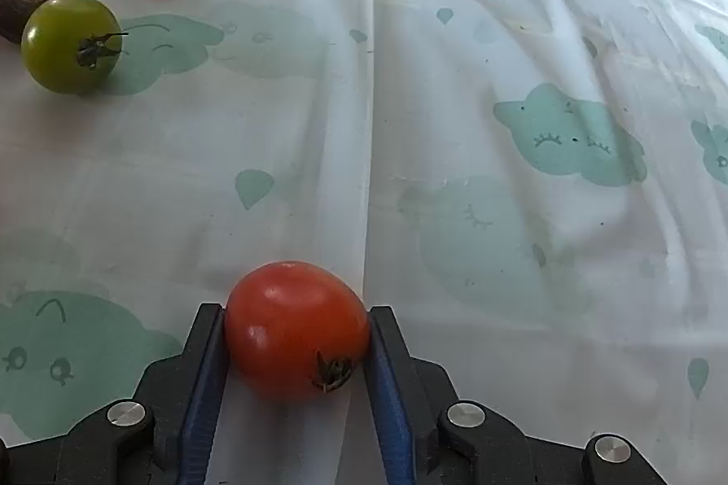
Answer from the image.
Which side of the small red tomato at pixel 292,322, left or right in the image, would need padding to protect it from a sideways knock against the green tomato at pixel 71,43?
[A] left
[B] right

[A]

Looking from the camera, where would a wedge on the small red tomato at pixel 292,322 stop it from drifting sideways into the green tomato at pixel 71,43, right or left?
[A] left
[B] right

[A]

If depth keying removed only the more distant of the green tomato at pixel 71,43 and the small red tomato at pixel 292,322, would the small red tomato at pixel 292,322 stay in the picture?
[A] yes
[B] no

[A]

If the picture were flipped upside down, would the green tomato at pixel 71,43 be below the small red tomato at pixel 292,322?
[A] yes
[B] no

[A]

